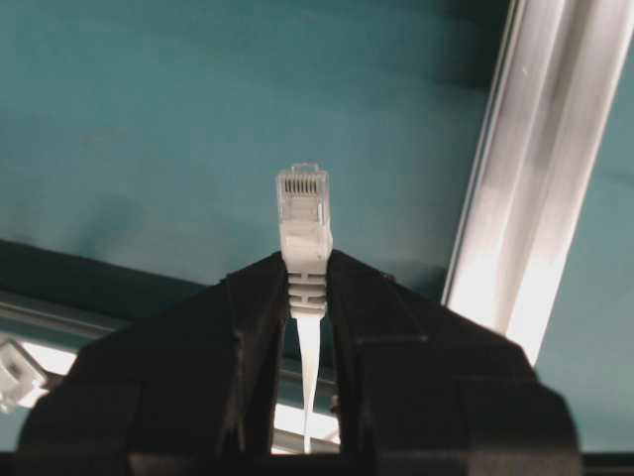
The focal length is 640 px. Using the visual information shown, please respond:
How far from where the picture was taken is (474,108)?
0.683 feet

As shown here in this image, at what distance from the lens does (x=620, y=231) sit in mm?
211

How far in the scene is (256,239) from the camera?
0.235 metres

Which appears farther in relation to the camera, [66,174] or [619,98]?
[66,174]

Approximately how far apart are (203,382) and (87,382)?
0.046ft

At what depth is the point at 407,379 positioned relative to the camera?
0.080 m

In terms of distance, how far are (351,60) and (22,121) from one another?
12.5cm

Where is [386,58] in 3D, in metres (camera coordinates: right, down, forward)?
(0.024, -0.061, 0.209)

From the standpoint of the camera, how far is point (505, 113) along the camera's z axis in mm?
180

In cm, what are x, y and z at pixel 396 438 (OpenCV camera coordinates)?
(0.9, 2.1, 7.0)

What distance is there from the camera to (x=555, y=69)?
0.175m

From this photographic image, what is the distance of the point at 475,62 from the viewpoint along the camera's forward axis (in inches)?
8.05

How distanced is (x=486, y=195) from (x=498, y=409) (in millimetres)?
121

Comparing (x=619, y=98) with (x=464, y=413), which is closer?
(x=464, y=413)

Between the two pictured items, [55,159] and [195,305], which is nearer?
[195,305]

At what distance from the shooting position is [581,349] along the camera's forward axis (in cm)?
22.5

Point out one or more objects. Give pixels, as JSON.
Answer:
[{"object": "clear plug", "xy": [302, 204]}]

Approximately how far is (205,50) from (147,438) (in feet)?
0.573
